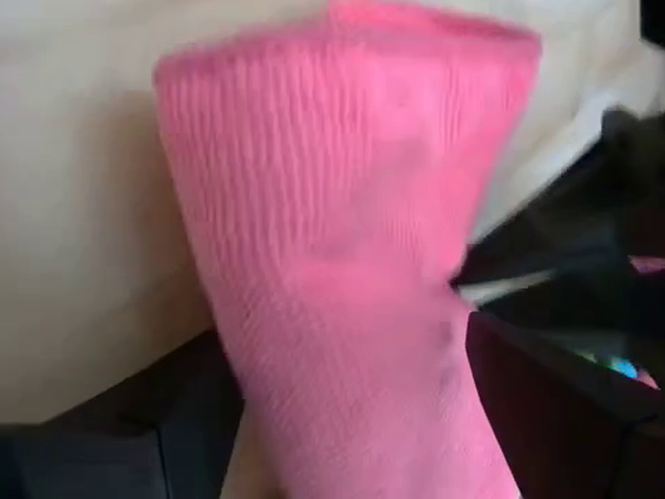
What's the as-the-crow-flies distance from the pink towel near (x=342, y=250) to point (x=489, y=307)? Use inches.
Roughly 4.1 inches
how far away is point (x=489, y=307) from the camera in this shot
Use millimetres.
Roughly 171 millimetres
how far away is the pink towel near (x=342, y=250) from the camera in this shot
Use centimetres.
Roughly 8.7 centimetres
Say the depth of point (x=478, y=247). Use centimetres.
Roughly 15.8 centimetres
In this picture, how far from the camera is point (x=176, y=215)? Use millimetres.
Roughly 93 millimetres
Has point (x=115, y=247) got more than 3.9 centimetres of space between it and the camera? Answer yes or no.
Yes
